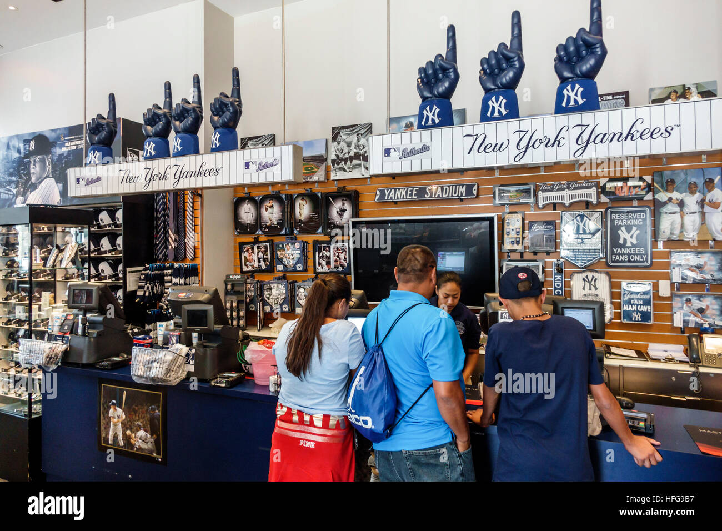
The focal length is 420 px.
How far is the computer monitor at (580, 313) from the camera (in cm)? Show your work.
Edges: (553, 313), (604, 313)
Real size ≈ 31.2 cm
Apparent size = 604 − 553 = 51 px
Distance from the camera = focal length × real size / apparent size = 420 × 31.2 / 51 = 256.9 cm
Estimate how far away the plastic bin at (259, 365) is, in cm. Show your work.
Edges: (263, 340), (263, 385)
Real size ≈ 30.7 cm
Apparent size = 385 − 340 = 45 px
Distance from the camera = focal length × real size / apparent size = 420 × 30.7 / 45 = 286.5 cm
